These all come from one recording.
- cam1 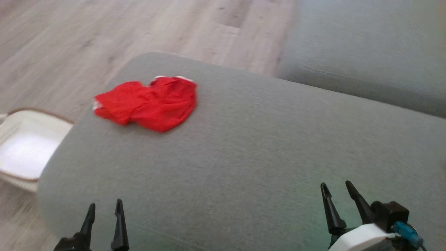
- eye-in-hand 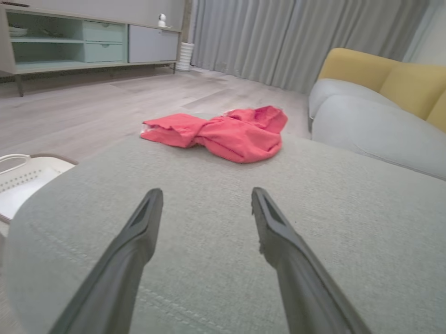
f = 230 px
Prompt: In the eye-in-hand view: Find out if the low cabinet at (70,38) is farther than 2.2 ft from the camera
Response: Yes.

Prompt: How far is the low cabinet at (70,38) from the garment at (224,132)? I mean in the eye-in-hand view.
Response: 6 ft.

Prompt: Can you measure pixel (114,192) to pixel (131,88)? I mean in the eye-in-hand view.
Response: 7 ft.

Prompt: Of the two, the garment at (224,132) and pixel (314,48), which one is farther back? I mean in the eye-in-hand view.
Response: Pixel (314,48).

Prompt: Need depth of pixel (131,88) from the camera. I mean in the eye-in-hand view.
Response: 6 ft.

